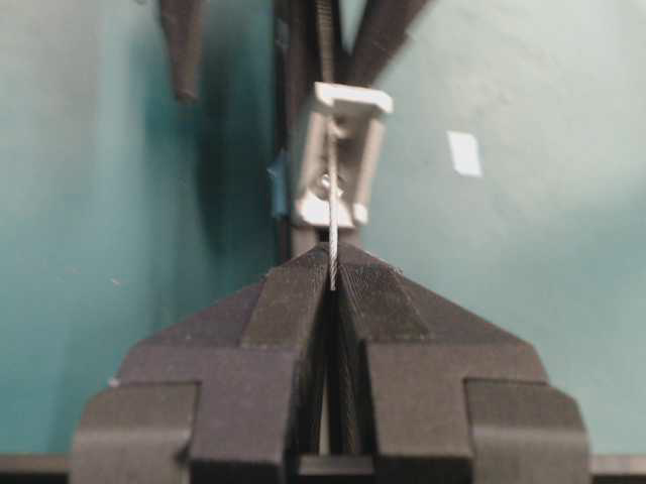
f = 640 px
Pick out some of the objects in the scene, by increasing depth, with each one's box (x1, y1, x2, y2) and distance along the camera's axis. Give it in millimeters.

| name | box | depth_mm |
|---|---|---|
| silver metal clip | [291, 83, 393, 229] | 164 |
| white paper piece | [447, 131, 482, 177] | 245 |

